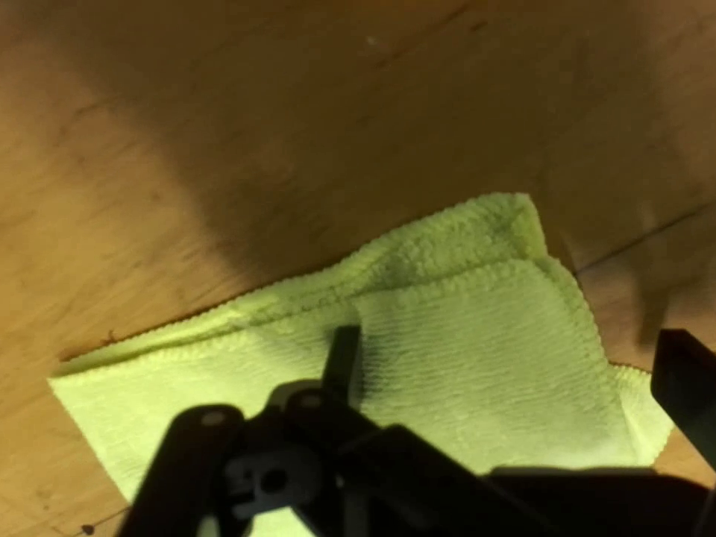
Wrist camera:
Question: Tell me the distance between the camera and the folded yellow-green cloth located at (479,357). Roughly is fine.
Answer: 16 centimetres.

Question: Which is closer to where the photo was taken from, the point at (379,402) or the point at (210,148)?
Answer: The point at (210,148).

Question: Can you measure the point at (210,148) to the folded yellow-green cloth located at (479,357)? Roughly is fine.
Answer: 9 centimetres.

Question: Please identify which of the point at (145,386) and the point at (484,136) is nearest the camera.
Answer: The point at (484,136).

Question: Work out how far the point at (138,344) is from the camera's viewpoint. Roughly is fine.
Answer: 17 centimetres.

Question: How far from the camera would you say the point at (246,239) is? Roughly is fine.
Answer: 16 centimetres.

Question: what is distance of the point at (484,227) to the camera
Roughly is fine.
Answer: 15 centimetres.

